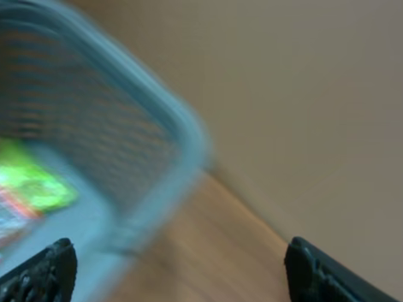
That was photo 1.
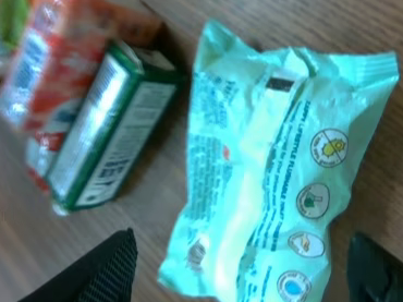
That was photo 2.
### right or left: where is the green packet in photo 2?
Right.

